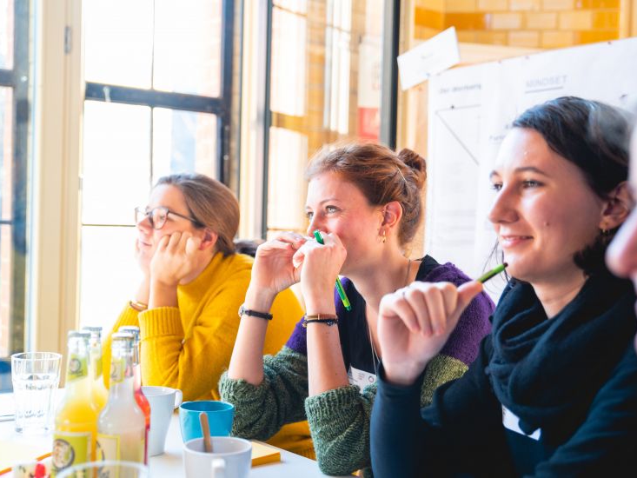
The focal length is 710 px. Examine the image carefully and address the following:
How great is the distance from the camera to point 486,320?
1487 mm

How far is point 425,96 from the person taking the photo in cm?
285

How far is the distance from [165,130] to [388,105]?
1.03m

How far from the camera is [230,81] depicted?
3297 millimetres

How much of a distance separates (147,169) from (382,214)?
1.64 meters

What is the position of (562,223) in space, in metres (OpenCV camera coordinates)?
(0.37, -0.02, 1.06)

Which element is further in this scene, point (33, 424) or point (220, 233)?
point (220, 233)

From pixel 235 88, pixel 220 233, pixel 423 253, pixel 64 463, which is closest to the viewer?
pixel 64 463

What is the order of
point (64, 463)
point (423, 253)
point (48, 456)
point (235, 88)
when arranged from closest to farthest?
point (64, 463) < point (48, 456) < point (423, 253) < point (235, 88)

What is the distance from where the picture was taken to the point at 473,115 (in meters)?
2.27

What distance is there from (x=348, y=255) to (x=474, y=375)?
551 mm

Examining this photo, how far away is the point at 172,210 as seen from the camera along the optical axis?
2.13m

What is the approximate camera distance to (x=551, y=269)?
1076mm

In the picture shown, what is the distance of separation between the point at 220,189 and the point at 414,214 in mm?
685

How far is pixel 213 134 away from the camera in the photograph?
129 inches

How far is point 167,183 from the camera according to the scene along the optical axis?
7.16 ft

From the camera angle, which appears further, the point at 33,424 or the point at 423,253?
the point at 423,253

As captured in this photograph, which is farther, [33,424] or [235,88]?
[235,88]

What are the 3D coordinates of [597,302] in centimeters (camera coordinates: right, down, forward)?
(40, 9, 101)

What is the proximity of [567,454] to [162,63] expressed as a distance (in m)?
2.63

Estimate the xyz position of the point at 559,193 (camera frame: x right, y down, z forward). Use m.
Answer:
(0.36, -0.07, 1.07)

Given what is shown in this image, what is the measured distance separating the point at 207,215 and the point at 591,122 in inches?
51.9

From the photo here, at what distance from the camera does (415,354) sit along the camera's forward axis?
1.09 meters
